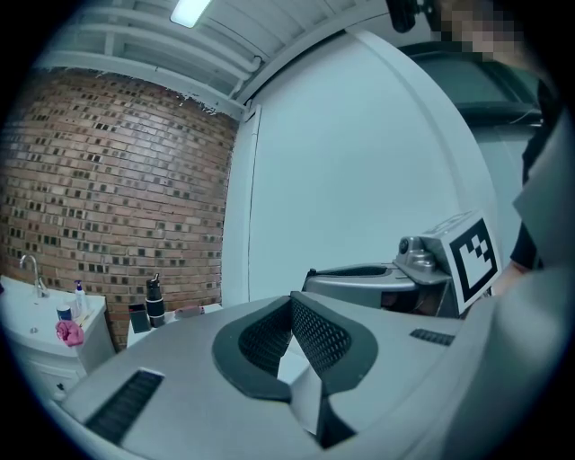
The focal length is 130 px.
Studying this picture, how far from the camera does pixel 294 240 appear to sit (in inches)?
22.06

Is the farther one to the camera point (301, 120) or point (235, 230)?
point (235, 230)

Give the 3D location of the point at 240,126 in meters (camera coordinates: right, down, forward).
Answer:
(-0.505, -1.076, 1.165)

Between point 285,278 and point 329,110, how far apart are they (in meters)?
0.795

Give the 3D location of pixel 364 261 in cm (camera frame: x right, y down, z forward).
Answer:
(22.5, 9.7, 37.0)

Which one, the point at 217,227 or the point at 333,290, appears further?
the point at 217,227

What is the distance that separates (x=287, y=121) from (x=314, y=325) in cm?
93.8

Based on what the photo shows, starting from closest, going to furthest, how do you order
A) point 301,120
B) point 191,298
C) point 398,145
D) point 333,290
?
point 333,290 < point 398,145 < point 301,120 < point 191,298

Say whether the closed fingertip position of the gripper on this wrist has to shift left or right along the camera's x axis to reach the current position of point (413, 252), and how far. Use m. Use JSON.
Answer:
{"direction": "right", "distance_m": 0.121}

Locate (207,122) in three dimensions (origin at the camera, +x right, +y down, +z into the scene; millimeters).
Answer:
(-740, -979, 938)

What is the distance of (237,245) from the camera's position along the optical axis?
854 mm

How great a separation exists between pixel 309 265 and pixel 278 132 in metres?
0.780

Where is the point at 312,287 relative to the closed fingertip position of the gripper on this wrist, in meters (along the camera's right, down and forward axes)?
(0.016, 0.007, 0.024)

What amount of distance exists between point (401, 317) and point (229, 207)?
1.120 metres

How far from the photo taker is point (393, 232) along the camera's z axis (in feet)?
1.059

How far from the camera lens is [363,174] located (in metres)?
0.394

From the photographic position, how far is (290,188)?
60.7cm

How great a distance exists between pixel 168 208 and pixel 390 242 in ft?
3.932

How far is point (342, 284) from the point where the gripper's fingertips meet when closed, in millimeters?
42

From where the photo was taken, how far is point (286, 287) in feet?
1.833

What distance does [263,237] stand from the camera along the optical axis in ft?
2.280

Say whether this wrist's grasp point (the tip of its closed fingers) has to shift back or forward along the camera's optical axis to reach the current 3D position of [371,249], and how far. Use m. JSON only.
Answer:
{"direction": "forward", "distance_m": 0.251}

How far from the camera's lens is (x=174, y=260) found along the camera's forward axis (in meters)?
0.755

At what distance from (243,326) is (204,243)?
1.065m

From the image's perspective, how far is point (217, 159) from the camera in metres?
1.033

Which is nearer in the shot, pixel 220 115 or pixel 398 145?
pixel 398 145

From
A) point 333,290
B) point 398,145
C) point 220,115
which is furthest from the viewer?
point 220,115
